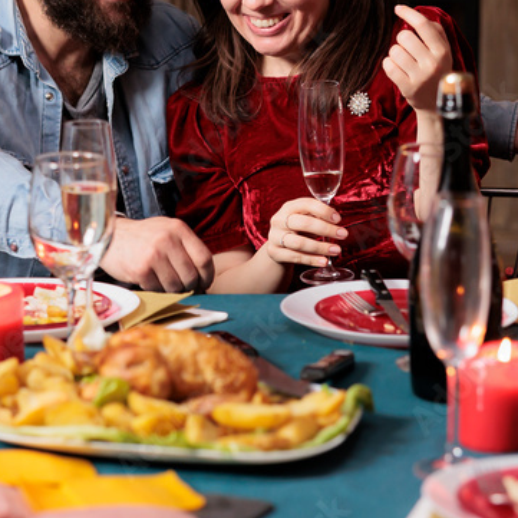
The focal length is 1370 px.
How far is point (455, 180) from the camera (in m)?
1.341
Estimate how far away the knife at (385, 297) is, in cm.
162.4
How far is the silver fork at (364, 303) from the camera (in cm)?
162.8
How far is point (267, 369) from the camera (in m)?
1.309
